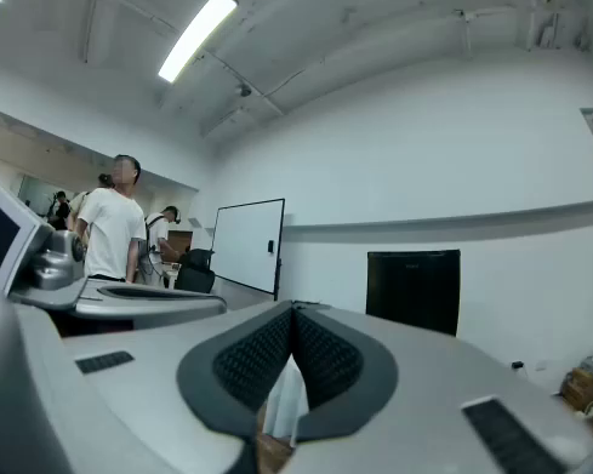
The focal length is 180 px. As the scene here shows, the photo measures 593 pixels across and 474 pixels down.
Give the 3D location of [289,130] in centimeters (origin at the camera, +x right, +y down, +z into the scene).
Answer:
(-8.6, -129.0, 198.0)

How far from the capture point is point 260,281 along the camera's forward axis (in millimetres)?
1705

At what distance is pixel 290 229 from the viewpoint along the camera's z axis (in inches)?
76.80

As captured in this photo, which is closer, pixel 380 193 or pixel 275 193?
pixel 380 193

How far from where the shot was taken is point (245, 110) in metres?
2.06

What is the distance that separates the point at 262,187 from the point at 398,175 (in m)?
1.48

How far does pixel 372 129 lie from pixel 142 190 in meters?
4.41

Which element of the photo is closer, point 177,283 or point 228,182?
point 177,283

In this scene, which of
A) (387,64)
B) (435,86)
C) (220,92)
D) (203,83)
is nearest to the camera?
(435,86)

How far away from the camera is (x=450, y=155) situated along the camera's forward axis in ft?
3.26

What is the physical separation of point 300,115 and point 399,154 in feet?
4.34

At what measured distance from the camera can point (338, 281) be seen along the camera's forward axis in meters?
1.57

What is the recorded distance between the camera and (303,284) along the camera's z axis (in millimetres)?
1773

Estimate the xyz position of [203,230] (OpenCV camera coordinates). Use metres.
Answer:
(-1.565, -0.071, 2.877)

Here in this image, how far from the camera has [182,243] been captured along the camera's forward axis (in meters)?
3.38

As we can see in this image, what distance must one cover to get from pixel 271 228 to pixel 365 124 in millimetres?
1313

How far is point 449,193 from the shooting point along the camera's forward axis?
3.296ft

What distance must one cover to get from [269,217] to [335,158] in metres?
0.84

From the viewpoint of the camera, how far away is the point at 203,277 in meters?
1.27

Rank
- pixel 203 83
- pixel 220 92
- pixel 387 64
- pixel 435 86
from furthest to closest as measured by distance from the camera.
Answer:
pixel 220 92 > pixel 203 83 > pixel 387 64 > pixel 435 86

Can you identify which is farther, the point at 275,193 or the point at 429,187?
the point at 275,193

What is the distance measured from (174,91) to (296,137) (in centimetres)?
192.9

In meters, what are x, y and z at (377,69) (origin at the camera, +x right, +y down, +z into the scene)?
(0.845, -1.652, 1.294)
